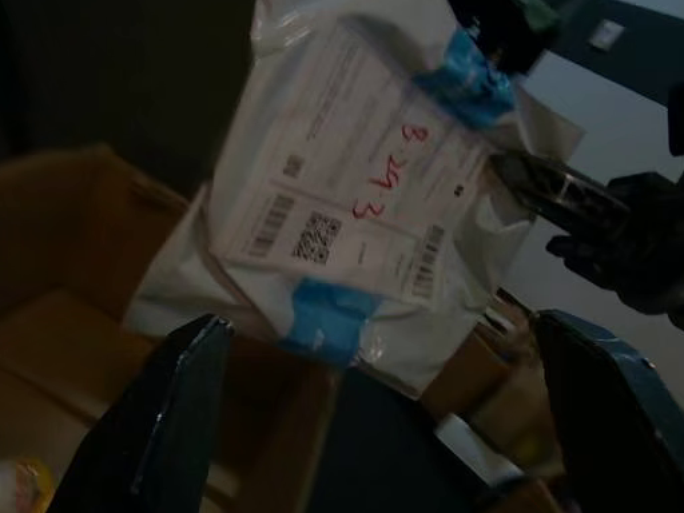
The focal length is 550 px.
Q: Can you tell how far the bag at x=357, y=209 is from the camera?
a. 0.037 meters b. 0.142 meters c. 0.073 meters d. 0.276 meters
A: d. 0.276 meters
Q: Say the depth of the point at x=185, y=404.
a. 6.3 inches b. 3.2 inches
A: b. 3.2 inches
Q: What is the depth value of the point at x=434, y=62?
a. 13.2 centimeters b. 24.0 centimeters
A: b. 24.0 centimeters
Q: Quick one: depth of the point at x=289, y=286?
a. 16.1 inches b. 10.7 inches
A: b. 10.7 inches
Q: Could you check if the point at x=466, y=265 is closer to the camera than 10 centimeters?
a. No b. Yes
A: a. No
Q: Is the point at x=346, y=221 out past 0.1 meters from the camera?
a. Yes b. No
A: a. Yes
